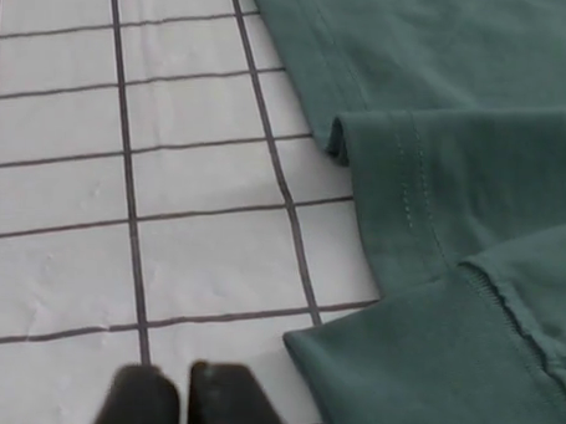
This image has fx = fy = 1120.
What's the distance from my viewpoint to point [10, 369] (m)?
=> approximately 0.299 m
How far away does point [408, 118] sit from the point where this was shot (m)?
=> approximately 0.348 m
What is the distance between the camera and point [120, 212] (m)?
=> approximately 0.346 m
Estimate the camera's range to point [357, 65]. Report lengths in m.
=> approximately 0.403 m
